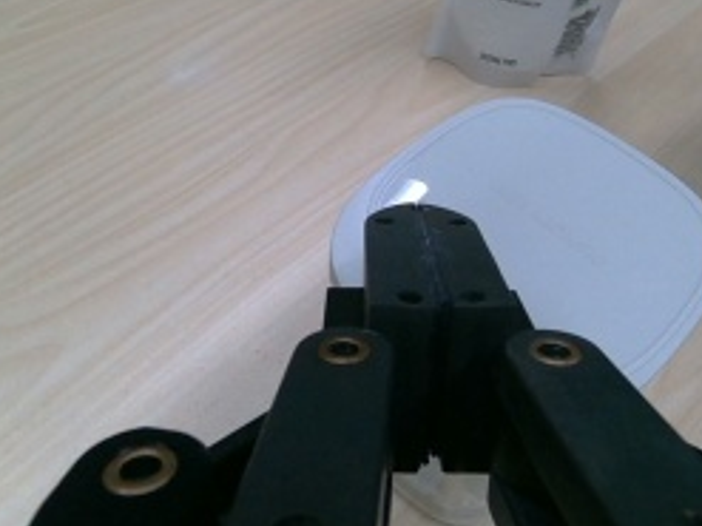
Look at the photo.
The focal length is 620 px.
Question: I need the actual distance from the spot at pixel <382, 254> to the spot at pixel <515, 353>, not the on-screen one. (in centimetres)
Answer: 3.1 cm

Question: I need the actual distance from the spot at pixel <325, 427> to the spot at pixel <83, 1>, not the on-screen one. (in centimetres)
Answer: 37.7 cm

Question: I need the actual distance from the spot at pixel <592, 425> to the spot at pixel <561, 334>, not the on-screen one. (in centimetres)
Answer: 1.8 cm

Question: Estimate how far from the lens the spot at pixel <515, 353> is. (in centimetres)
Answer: 7.5 cm

